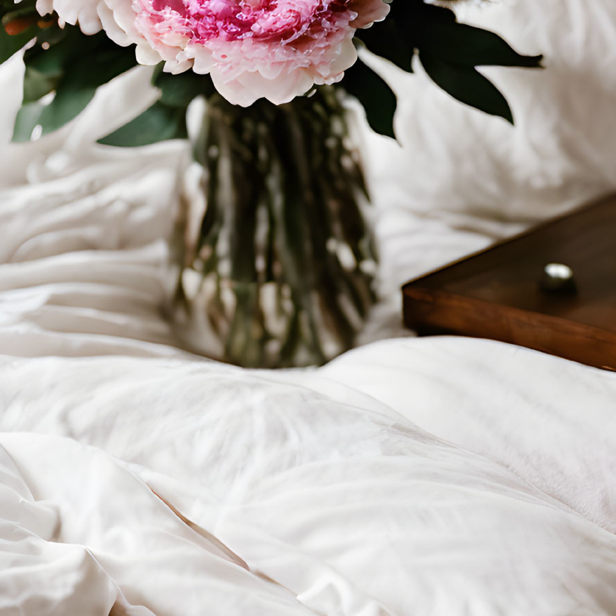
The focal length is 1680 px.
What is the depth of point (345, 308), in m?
1.24
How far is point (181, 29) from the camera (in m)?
0.99
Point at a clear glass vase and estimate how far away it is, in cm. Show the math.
Pixel: (275, 234)
Edges: (273, 367), (279, 107)
Apparent size = √((279 - 273)² + (367 - 107)²) = 260 px
Physical size ≈ 18.4 cm
Depth = focal length · physical size / apparent size = 1680 · 18.4 / 260 = 118.9 cm
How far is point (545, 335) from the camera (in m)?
1.19
